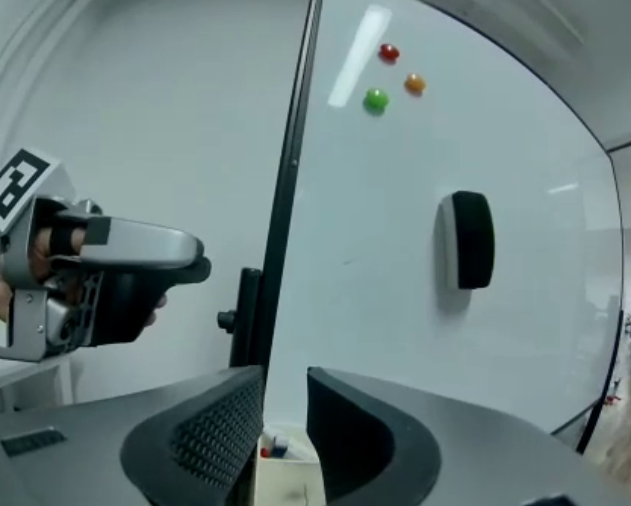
The picture puts the big white whiteboard @ x=385, y=246 at a depth of 26 cm.
Relative to the camera, the spot at x=366, y=118 sits at a depth of 26 cm.
Relative to the camera, the spot at x=460, y=288 sits at a depth of 27 cm.
The depth of the spot at x=366, y=281 is 25 cm.
